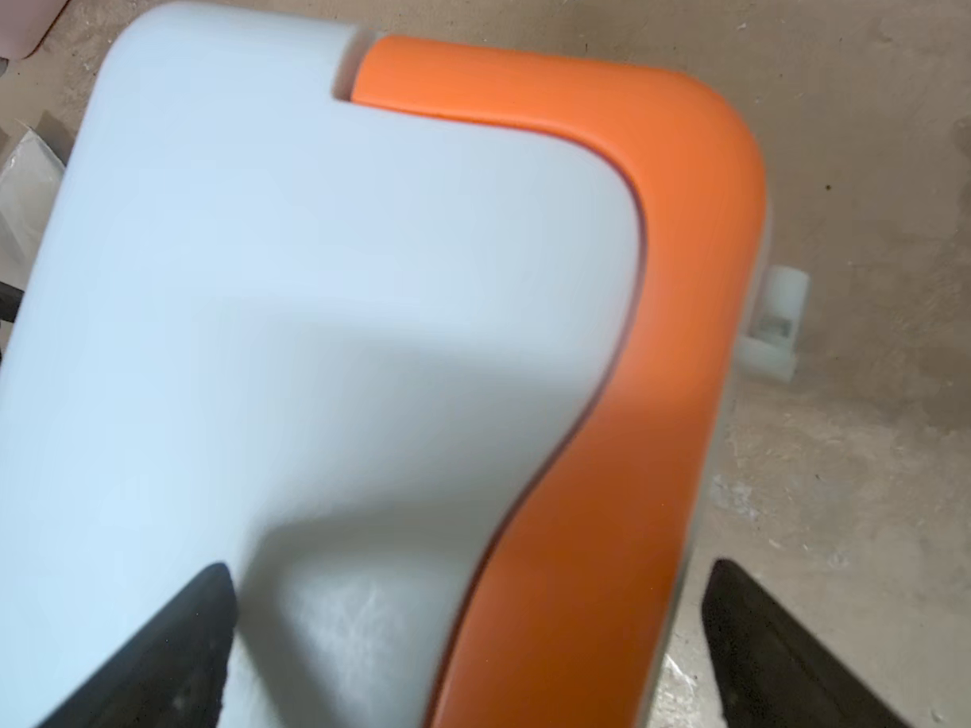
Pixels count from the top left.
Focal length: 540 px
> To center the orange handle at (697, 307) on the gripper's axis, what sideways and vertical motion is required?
right 35mm, up 49mm
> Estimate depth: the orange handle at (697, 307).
82mm
